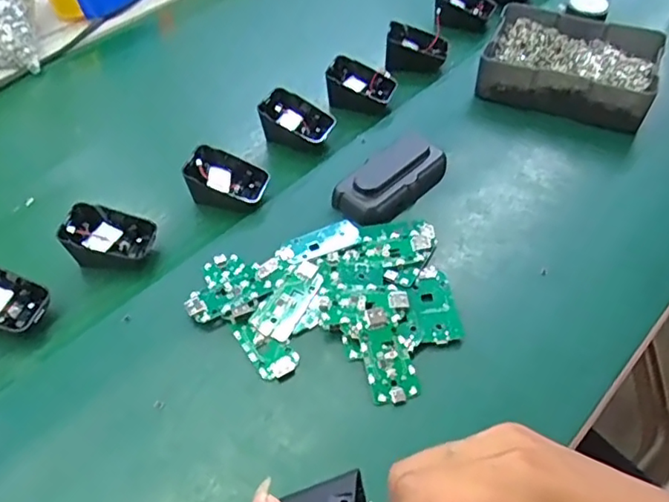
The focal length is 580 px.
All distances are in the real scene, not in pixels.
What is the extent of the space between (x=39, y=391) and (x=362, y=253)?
25.2 centimetres

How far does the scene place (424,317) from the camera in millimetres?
415

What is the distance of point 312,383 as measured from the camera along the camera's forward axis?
1.281 ft

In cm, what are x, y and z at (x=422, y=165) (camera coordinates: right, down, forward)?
(7.6, -7.3, 49.6)

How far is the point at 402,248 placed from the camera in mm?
448

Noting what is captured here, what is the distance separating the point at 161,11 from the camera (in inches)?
33.72

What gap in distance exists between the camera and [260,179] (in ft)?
1.686

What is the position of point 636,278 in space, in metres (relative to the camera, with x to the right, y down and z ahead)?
(0.223, 0.021, 0.430)

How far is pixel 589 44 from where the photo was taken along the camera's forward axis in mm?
597

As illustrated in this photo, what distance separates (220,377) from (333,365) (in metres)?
0.078

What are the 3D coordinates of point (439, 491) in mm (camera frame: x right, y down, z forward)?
(38, 88, 211)

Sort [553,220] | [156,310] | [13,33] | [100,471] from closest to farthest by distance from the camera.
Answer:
[100,471]
[156,310]
[553,220]
[13,33]

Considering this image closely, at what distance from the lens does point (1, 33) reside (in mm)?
665

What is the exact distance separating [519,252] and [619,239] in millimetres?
78

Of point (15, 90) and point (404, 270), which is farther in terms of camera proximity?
point (15, 90)

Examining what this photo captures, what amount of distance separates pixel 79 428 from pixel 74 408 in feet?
0.058

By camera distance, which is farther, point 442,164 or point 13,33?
point 13,33

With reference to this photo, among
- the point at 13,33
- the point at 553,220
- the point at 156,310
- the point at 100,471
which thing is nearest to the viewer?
the point at 100,471

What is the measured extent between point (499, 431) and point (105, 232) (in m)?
0.361

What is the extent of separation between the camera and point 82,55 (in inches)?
31.89

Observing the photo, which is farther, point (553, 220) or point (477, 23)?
point (477, 23)

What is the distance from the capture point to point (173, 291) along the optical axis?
0.440 m

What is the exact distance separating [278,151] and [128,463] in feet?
1.049
